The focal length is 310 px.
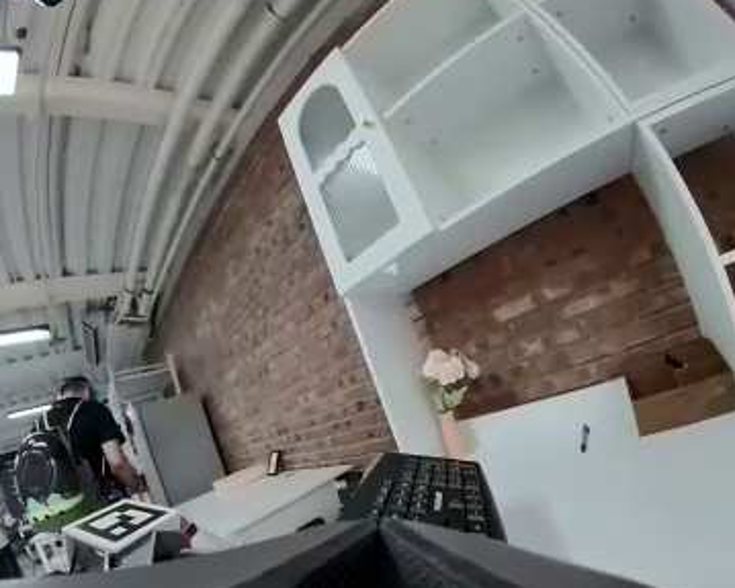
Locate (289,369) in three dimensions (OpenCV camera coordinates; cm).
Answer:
(-40.2, 37.7, 152.4)

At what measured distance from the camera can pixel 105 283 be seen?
256.1 cm

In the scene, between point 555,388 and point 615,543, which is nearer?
point 615,543

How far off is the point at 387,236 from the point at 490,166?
0.38 meters

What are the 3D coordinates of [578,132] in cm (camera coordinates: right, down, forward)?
(49.9, -42.0, 65.7)

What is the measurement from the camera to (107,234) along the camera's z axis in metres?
2.26

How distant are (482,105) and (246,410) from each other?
1.99m

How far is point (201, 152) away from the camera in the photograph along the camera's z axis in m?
1.64

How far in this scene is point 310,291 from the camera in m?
1.40

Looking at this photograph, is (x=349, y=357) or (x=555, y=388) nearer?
(x=555, y=388)

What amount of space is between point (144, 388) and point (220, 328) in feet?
4.79

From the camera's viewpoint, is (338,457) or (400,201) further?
(338,457)

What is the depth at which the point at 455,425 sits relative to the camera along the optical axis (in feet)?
2.53

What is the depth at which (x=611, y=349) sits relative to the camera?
2.127 feet

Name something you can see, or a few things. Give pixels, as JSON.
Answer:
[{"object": "keyboard", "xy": [418, 492]}]

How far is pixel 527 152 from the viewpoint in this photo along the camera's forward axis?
29.29 inches

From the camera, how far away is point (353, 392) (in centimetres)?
123.2

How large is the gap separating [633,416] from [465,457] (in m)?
0.43
